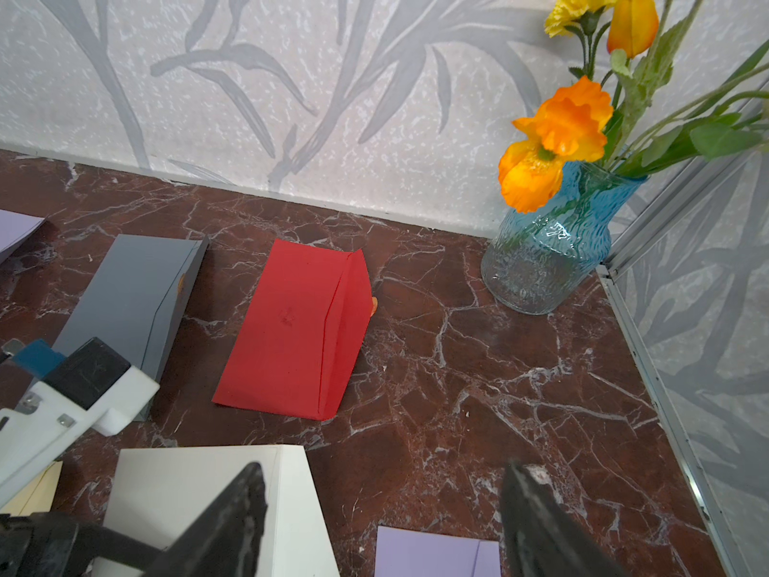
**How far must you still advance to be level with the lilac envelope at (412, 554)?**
3.7 in

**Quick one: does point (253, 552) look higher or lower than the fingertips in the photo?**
lower

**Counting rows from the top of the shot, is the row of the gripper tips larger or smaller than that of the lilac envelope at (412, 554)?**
smaller

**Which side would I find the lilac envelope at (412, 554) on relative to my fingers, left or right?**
right

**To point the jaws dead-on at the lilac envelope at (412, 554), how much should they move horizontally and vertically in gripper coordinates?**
right 1.0 in, down 9.0 in

